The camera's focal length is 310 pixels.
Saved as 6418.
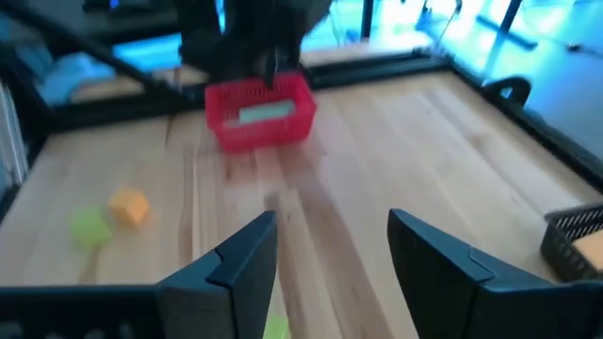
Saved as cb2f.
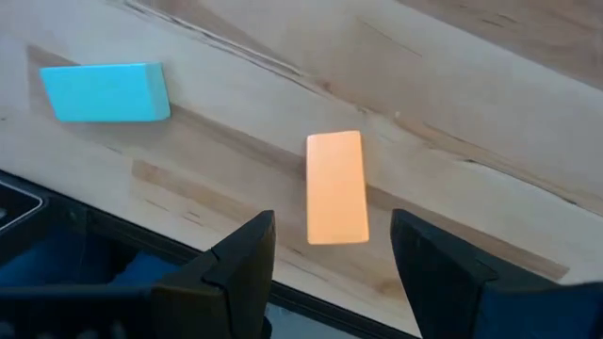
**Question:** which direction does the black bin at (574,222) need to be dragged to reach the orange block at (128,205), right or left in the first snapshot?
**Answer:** left

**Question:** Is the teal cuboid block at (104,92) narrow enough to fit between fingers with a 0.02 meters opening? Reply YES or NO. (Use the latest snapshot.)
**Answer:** NO

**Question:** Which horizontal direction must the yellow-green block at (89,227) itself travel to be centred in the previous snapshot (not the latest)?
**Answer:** right

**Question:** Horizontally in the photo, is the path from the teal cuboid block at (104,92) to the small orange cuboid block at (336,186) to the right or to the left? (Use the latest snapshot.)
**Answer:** right

